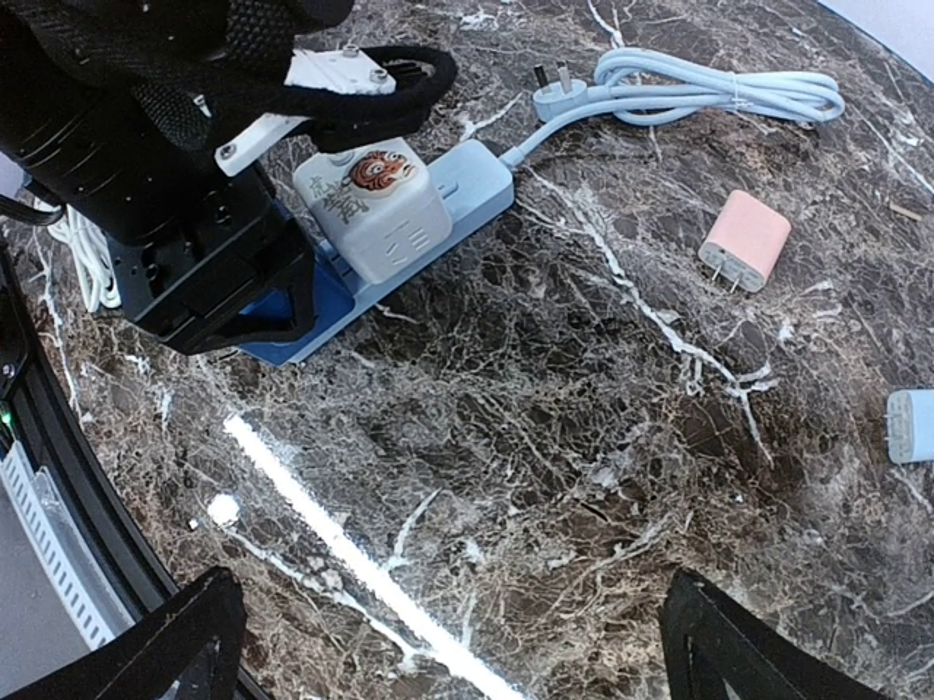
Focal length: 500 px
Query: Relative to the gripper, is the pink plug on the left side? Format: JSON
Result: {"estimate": false}
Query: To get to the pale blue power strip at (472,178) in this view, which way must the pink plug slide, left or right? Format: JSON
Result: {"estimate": "left"}
